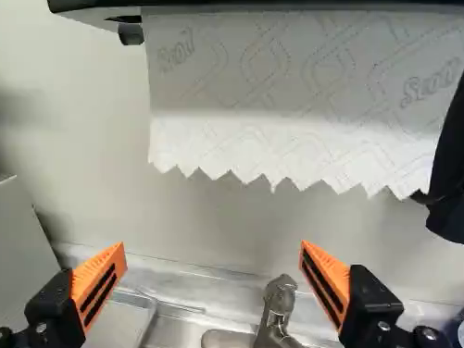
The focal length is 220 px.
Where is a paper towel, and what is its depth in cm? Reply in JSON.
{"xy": [336, 97], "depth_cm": 14.4}
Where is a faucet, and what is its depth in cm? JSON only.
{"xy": [274, 347], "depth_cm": 33.1}
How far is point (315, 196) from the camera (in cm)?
37.2
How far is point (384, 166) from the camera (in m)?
0.151
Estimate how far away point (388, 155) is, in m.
0.149
